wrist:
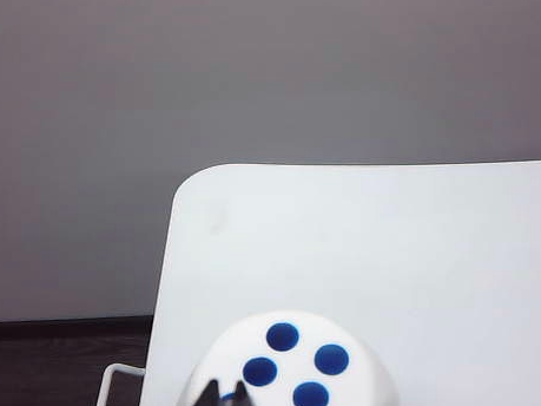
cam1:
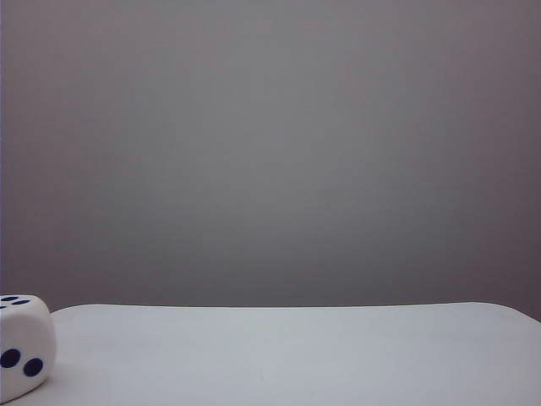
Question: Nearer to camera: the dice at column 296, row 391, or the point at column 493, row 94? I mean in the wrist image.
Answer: dice at column 296, row 391

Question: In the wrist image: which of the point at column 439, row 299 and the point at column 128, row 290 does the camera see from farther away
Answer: point at column 128, row 290

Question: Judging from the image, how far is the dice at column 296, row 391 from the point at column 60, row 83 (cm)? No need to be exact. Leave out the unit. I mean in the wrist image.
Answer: 71

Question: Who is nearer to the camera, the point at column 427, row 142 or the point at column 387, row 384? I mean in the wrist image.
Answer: point at column 387, row 384

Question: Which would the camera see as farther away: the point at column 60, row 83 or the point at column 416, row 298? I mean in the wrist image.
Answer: point at column 60, row 83

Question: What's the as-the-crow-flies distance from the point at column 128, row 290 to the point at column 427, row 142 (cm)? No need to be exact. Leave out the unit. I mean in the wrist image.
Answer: 67

